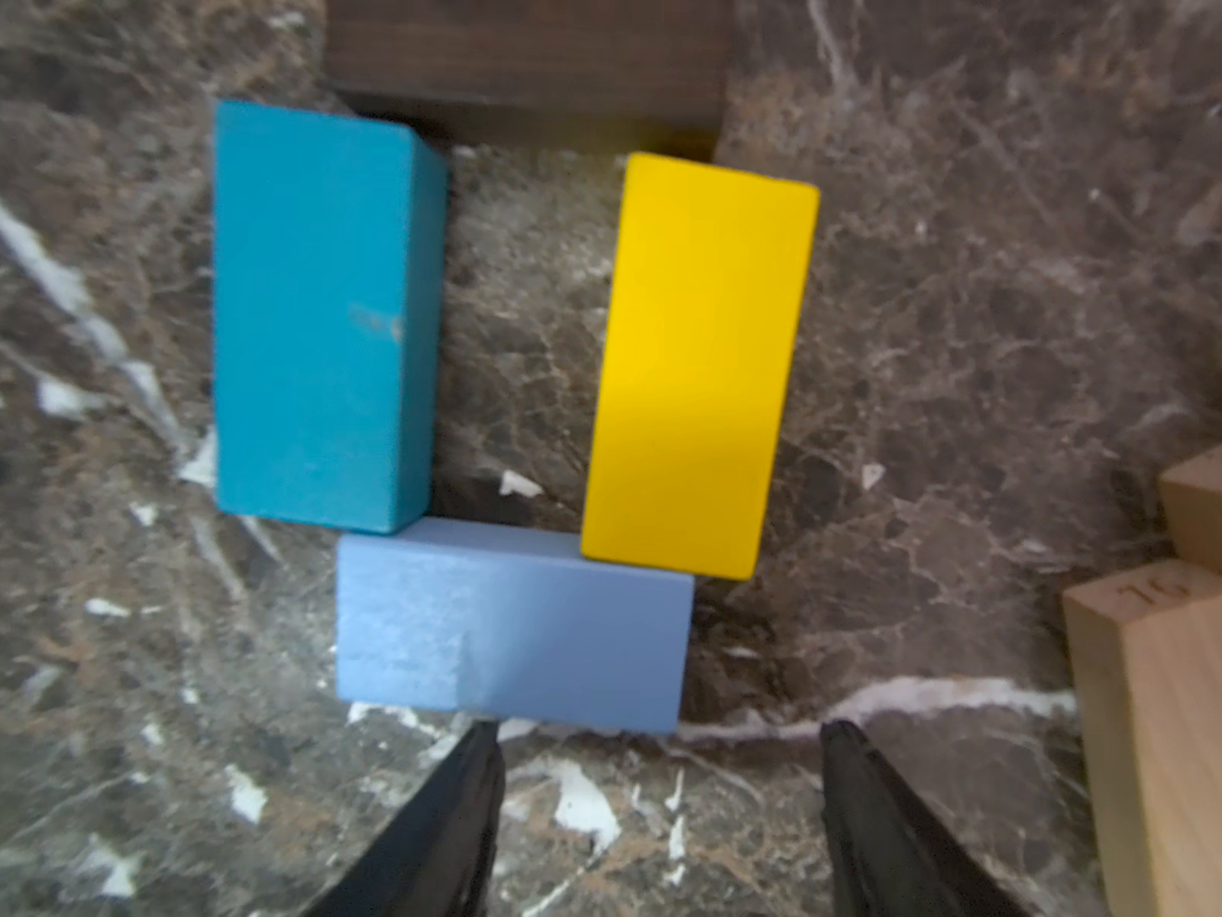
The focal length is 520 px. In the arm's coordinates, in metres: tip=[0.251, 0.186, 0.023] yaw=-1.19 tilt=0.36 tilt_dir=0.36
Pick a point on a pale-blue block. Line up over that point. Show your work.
Pale-blue block: at (513, 628)
Where the gripper would land: (662, 713)
Offset right in the image ≈ -0.026 m
Offset up in the image ≈ 0.023 m
Image right, in the arm's axes = (cos(yaw), sin(yaw)) = (cos(-1.19), sin(-1.19)) = (0.372, -0.928)
Image up, in the arm's axes = (-sin(yaw), cos(yaw)) = (0.928, 0.372)
Move = offset right × image right + offset up × image up = -0.026 × (0.372, -0.928) + 0.023 × (0.928, 0.372) = (0.012, 0.033) m
New position = tip + move = (0.251, 0.186) + (0.012, 0.033) = (0.263, 0.219) m
Distance to move = √(0.012² + 0.033²) = 0.035 m
Lined up already (within 0.02 m)? 0.035 ≥ 0.02, so no
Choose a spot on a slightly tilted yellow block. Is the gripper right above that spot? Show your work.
Slightly tilted yellow block: at (704, 364)
Where the gripper would land: (662, 713)
Offset right in the image ≈ 0.006 m
Offset up in the image ≈ 0.066 m
Image right, in the arm's axes = (cos(yaw), sin(yaw)) = (cos(-1.19), sin(-1.19)) = (0.372, -0.928)
Image up, in the arm's axes = (-sin(yaw), cos(yaw)) = (0.928, 0.372)
Move = offset right × image right + offset up × image up = 0.006 × (0.372, -0.928) + 0.066 × (0.928, 0.372) = (0.063, 0.019) m
New position = tip + move = (0.251, 0.186) + (0.063, 0.019) = (0.314, 0.205) m
Distance to move = √(0.063² + 0.019²) = 0.066 m
Lined up (within 0.02 m)? 0.066 ≥ 0.02, so no
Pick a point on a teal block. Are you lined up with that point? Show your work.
Teal block: at (318, 319)
Where the gripper would land: (662, 713)
Offset right in the image ≈ -0.054 m
Offset up in the image ≈ 0.072 m
Image right, in the arm's axes = (cos(yaw), sin(yaw)) = (cos(-1.19), sin(-1.19)) = (0.372, -0.928)
Image up, in the arm's axes = (-sin(yaw), cos(yaw)) = (0.928, 0.372)
Move = offset right × image right + offset up × image up = -0.054 × (0.372, -0.928) + 0.072 × (0.928, 0.372) = (0.047, 0.077) m
New position = tip + move = (0.251, 0.186) + (0.047, 0.077) = (0.298, 0.263) m
Distance to move = √(0.047² + 0.077²) = 0.090 m
Lined up (within 0.02 m)? 0.090 ≥ 0.02, so no
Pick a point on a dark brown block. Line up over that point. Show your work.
Dark brown block: at (525, 63)
Where the gripper would land: (662, 713)
Offset right in the image ≈ -0.022 m
Offset up in the image ≈ 0.108 m
Image right, in the arm's axes = (cos(yaw), sin(yaw)) = (cos(-1.19), sin(-1.19)) = (0.372, -0.928)
Image up, in the arm's axes = (-sin(yaw), cos(yaw)) = (0.928, 0.372)
Move = offset right × image right + offset up × image up = -0.022 × (0.372, -0.928) + 0.108 × (0.928, 0.372) = (0.092, 0.061) m
New position = tip + move = (0.251, 0.186) + (0.092, 0.061) = (0.343, 0.247) m
Distance to move = √(0.092² + 0.061²) = 0.110 m
Lined up already (within 0.02 m)? 0.110 ≥ 0.02, so no
